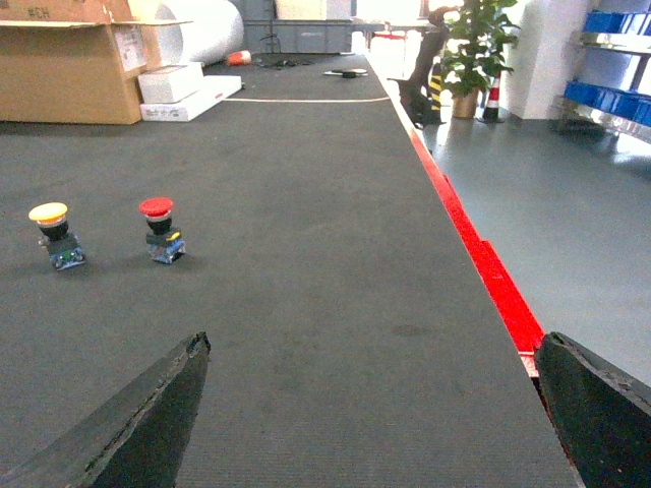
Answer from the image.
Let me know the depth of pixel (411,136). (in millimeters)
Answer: 1046 millimeters
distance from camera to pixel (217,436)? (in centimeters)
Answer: 31.9 centimeters
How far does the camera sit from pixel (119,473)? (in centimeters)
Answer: 6.4 centimeters
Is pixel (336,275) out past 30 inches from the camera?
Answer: No
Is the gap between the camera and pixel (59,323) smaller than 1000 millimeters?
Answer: Yes
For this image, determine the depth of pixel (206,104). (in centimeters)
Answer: 130.5 centimeters
